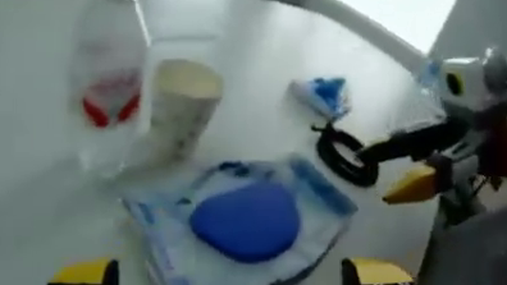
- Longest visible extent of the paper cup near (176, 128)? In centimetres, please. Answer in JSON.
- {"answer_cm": 10.0}
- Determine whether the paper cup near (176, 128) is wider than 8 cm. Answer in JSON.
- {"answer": false}
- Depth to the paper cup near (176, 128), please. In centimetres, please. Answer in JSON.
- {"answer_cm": 24.3}
